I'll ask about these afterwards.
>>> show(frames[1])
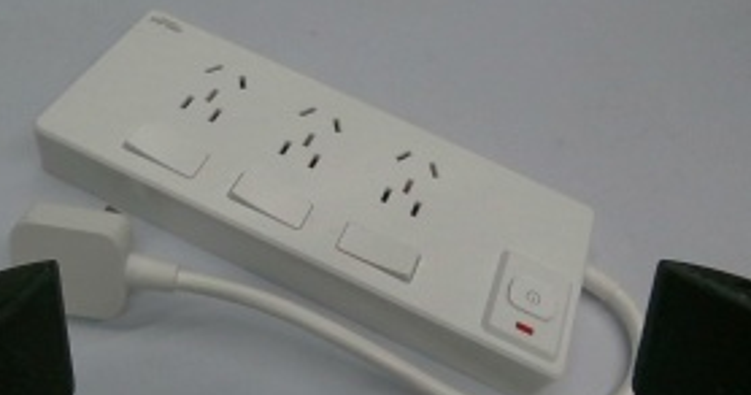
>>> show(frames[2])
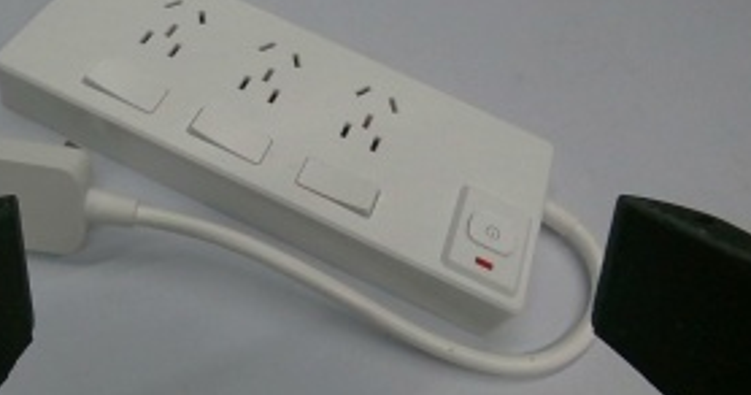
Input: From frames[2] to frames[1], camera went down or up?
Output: up
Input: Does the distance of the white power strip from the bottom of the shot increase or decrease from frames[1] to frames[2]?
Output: increase
